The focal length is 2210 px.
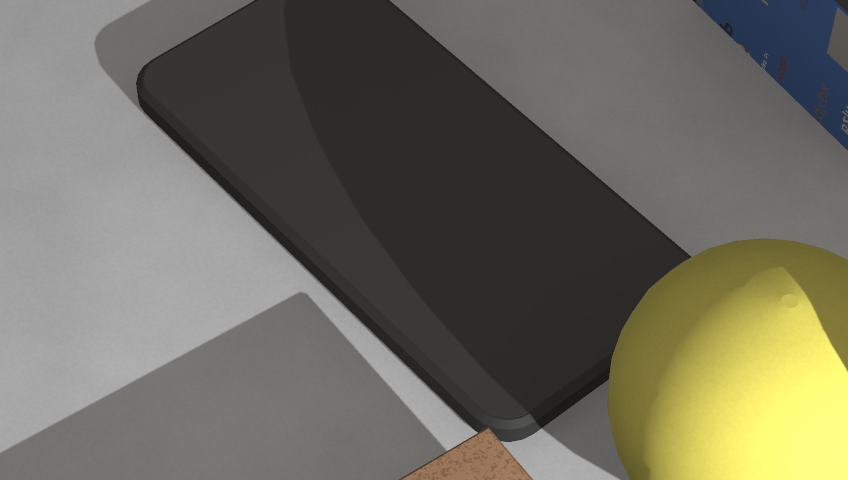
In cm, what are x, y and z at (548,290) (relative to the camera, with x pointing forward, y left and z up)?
(51.1, -2.9, -1.2)

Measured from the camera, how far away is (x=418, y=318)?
50.5 cm

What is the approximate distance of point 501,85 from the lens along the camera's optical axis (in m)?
0.56

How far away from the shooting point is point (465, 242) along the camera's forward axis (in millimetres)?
520

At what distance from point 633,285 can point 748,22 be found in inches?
3.53

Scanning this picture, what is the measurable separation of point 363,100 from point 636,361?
0.424 ft

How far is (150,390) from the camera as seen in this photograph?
1.646 feet

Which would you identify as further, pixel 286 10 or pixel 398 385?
pixel 286 10

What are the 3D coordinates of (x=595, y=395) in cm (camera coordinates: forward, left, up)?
(50.3, -3.9, -3.5)

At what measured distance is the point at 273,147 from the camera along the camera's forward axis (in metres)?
0.54

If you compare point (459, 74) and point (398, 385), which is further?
point (459, 74)

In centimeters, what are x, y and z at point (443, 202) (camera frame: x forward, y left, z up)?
(52.7, -0.5, 0.9)

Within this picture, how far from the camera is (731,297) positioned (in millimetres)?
439

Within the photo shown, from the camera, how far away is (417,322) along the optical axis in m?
0.51

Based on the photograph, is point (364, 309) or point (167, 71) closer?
point (364, 309)

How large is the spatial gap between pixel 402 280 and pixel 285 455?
51 millimetres

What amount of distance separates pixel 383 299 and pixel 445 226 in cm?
2.6

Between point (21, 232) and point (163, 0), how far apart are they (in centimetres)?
8.4

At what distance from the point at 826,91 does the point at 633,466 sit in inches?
5.38

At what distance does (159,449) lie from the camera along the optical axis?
1.614 feet

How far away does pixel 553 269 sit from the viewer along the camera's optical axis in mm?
515
